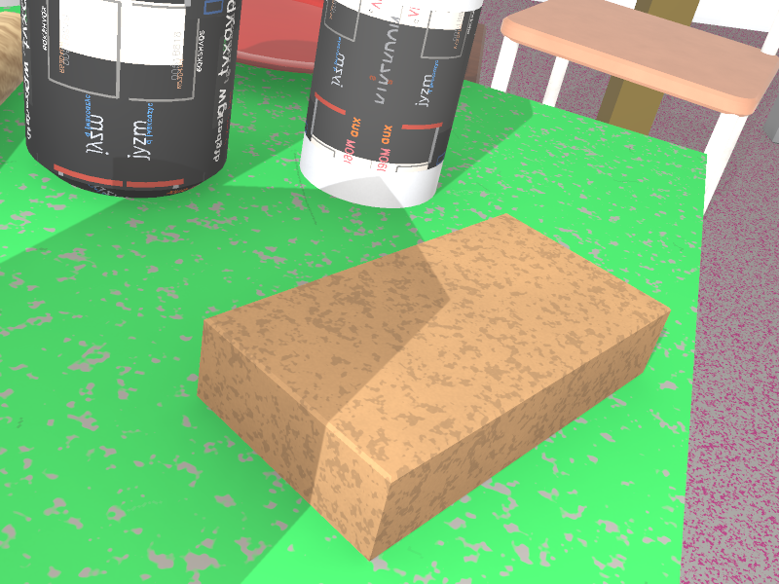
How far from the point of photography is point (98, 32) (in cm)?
24.8

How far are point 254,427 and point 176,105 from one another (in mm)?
122

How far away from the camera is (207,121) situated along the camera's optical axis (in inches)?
11.05

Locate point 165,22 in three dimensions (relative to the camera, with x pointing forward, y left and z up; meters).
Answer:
(0.251, 0.067, 0.080)

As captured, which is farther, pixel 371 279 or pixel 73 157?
pixel 73 157

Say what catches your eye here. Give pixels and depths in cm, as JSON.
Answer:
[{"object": "box", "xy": [423, 371], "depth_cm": 19.5}]

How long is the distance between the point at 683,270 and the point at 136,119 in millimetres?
204

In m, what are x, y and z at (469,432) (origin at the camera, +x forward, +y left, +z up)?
(0.181, -0.017, -0.030)

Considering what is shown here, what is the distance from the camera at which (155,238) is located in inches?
10.50

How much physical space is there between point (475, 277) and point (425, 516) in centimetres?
7.4

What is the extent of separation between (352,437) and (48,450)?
69mm

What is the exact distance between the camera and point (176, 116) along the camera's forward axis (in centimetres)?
27.0

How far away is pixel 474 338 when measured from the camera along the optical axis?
21.0cm

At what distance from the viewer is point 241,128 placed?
1.150ft

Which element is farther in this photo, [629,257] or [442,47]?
[629,257]

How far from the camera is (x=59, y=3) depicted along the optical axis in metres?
0.246

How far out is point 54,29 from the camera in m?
0.251

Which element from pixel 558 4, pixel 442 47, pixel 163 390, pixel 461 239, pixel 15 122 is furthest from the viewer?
pixel 558 4
